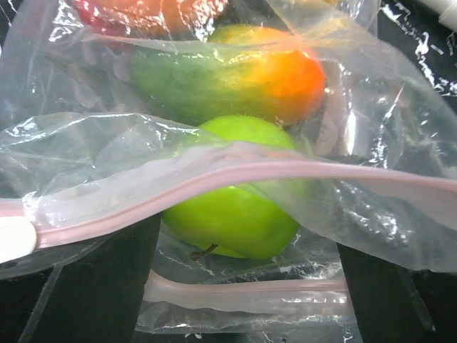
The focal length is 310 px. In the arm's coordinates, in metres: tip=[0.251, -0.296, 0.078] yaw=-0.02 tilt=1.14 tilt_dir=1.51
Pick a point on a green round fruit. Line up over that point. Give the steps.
Green round fruit: pixel (228, 218)
Going straight down, the gripper lands at: (245, 211)
Gap right in the picture ≈ -0.009 m
Gap up in the picture ≈ -0.005 m
Picture right, in the arm's axes = (cos(yaw), sin(yaw)) = (cos(-0.02), sin(-0.02)) = (1.000, -0.020)
Picture up, in the arm's axes = (-sin(yaw), cos(yaw)) = (0.020, 1.000)
Move = gap right * picture right + gap up * picture up = -0.009 * (1.000, -0.020) + (-0.005) * (0.020, 1.000) = (-0.009, -0.005) m
Target = tip + move = (0.251, -0.296) + (-0.009, -0.005) = (0.242, -0.301) m
Distance to move = sqrt((-0.009)^2 + (-0.005)^2) = 0.010 m
Lined up before the move (within 0.02 m)? 0.010 < 0.02, so yes
